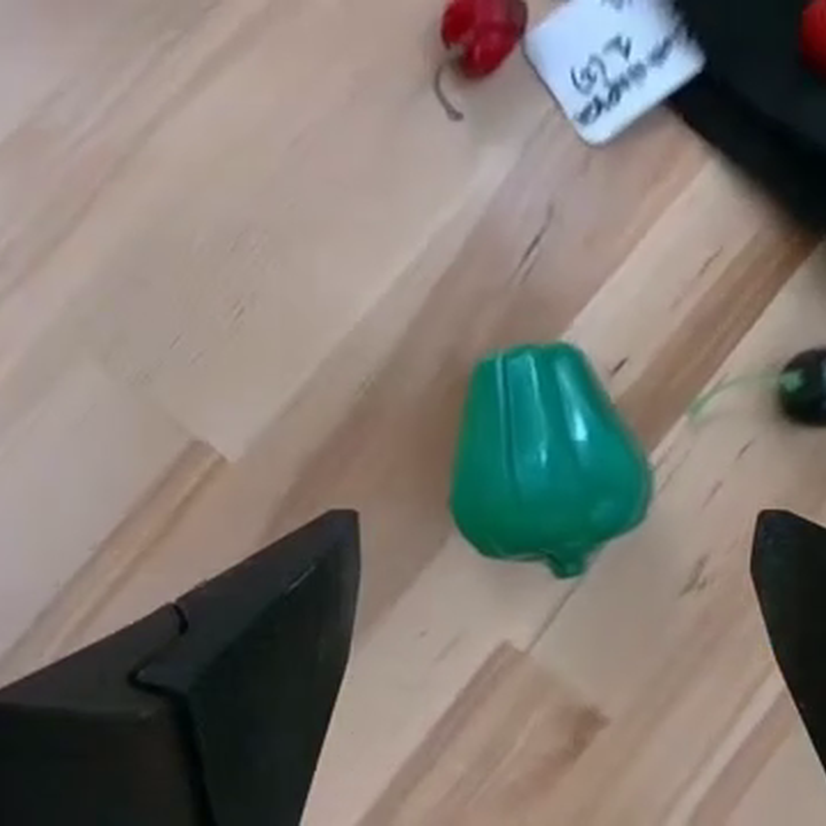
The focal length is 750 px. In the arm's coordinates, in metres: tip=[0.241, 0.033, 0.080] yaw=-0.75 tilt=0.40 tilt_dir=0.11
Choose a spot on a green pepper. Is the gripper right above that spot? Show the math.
Green pepper: pixel (554, 473)
Going straight down, the gripper lands at: (470, 486)
Gap right in the picture ≈ 0.018 m
Gap up in the picture ≈ 0.003 m
Picture right, in the arm's axes = (cos(yaw), sin(yaw)) = (cos(-0.75), sin(-0.75)) = (0.732, -0.682)
Picture up, in the arm's axes = (-sin(yaw), cos(yaw)) = (0.682, 0.732)
Move = gap right × picture right + gap up × picture up = 0.018 × (0.732, -0.682) + 0.003 × (0.682, 0.732) = (0.015, -0.010) m
Target = tip + move = (0.241, 0.033) + (0.015, -0.010) = (0.256, 0.023) m
Distance to move = √(0.015² + (-0.010)²) = 0.018 m
Lined up (within 0.02 m)? 0.018 < 0.02, so yes
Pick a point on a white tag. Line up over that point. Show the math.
White tag: pixel (616, 56)
Going straight down, the gripper lands at: (470, 486)
Gap right in the picture ≈ 0.047 m
Gap up in the picture ≈ 0.114 m
Picture right, in the arm's axes = (cos(yaw), sin(yaw)) = (cos(-0.75), sin(-0.75)) = (0.732, -0.682)
Picture up, in the arm's axes = (-sin(yaw), cos(yaw)) = (0.682, 0.732)
Move = gap right × picture right + gap up × picture up = 0.047 × (0.732, -0.682) + 0.114 × (0.682, 0.732) = (0.112, 0.051) m
Target = tip + move = (0.241, 0.033) + (0.112, 0.051) = (0.353, 0.084) m
Distance to move = √(0.112² + 0.051²) = 0.123 m
Lined up before the move (within 0.02 m)? 0.123 ≥ 0.02, so no
